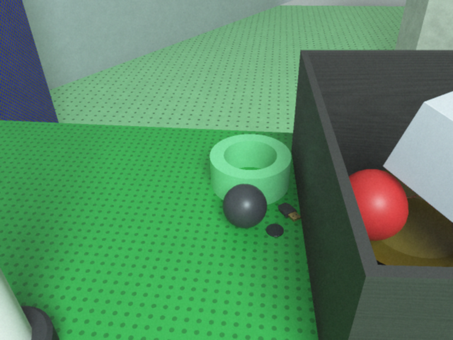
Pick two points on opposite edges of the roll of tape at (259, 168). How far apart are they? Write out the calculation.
Physical span ~ 11.0 cm
Opposite edges: (210, 163), (289, 172)
Apparent span = sqrt((289 - 210)**2 + (172 - 163)**2) = 80 px
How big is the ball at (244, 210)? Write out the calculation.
Physical span ~ 5.5 cm
Opposite edges: (244, 183), (244, 228)
Apparent span = 228 - 183 = 45 px
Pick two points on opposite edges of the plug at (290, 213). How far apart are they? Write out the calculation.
Physical span ~ 3.1 cm
Opposite edges: (281, 204), (297, 219)
Apparent span = sqrt((297 - 281)**2 + (219 - 204)**2) = 22 px
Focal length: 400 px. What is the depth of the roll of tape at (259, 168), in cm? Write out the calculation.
Distance from the camera = focal length * physical span / apparent span = 400 * 11.0 / 80 = 55.0 cm
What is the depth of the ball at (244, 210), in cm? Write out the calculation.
Distance from the camera = focal length * physical span / apparent span = 400 * 5.5 / 45 = 48.9 cm
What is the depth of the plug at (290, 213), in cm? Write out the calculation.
Distance from the camera = focal length * physical span / apparent span = 400 * 3.1 / 22 = 56.4 cm
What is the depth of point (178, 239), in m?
0.497
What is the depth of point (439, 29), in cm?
213.6
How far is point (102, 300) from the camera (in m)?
0.425
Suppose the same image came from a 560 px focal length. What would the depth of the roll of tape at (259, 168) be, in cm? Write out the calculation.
Distance from the camera = focal length * physical span / apparent span = 560 * 11.0 / 80 = 77.0 cm
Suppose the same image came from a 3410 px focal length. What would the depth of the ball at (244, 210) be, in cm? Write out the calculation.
Distance from the camera = focal length * physical span / apparent span = 3410 * 5.5 / 45 = 416.8 cm
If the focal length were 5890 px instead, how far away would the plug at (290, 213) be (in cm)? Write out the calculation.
Distance from the camera = focal length * physical span / apparent span = 5890 * 3.1 / 22 = 830.0 cm
